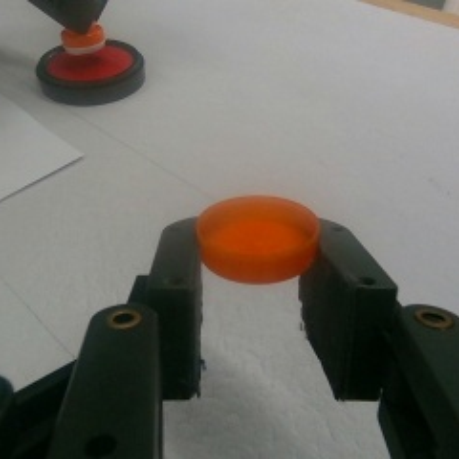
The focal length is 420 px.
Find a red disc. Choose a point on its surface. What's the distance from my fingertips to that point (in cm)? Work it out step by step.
Where the fingertips would meet: at (248, 253), depth ≈ 11.2 cm
Red disc: at (98, 65), depth ≈ 26.6 cm
Forward = object depth - fingertip depth = 26.6 - 11.2 = 15.4 cm
Right of the fingertips ≈ -8.4 cm
Down from the fingertips ≈ -11.1 cm
Distance = √(forward² + right² + down²) = √(15.4² + (-8.4)² + (-11.1)²) = 20.8 cm
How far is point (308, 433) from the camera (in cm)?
12.7
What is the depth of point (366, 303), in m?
0.071
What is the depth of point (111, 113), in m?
0.249
